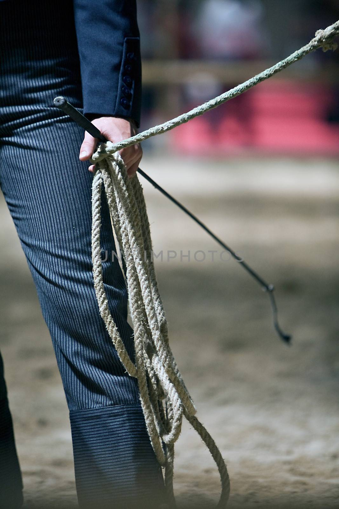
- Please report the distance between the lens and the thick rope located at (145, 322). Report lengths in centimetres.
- 138.1 cm
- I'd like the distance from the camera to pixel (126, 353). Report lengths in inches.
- 51.2 in
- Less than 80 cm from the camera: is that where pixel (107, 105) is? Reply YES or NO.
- NO
